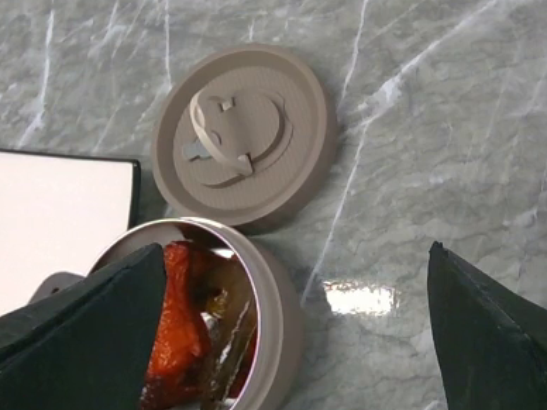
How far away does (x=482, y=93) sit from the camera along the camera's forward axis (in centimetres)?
29.1

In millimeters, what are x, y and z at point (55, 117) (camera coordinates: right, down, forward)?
(-159, -64, 414)

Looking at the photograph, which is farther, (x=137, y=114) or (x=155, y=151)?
(x=137, y=114)

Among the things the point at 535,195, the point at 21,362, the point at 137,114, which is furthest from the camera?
the point at 137,114

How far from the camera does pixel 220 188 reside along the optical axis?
0.33 metres

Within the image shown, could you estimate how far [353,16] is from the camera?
336 mm

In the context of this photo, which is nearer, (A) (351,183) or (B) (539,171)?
(B) (539,171)

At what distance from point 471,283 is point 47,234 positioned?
0.32 m

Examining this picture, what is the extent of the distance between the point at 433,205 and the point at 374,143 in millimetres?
50

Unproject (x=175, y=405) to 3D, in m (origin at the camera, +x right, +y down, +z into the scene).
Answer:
(-0.048, 0.100, 0.282)

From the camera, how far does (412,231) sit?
288 millimetres

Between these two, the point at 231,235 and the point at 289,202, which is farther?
the point at 289,202

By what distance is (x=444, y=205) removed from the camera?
284 mm

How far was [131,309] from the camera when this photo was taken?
0.12 meters

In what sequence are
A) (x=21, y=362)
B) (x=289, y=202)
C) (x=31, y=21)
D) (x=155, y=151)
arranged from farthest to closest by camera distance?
(x=31, y=21), (x=155, y=151), (x=289, y=202), (x=21, y=362)

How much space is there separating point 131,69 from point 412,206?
0.739 feet

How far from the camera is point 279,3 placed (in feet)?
1.18

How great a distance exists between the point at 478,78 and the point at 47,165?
0.917 ft

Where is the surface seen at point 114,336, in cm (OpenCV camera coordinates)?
(-3.2, 2.7, 11.6)

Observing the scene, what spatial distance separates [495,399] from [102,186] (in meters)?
0.30

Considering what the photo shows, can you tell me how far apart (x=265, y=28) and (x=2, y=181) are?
210 mm

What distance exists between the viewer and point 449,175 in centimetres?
28.7

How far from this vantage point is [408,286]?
281mm
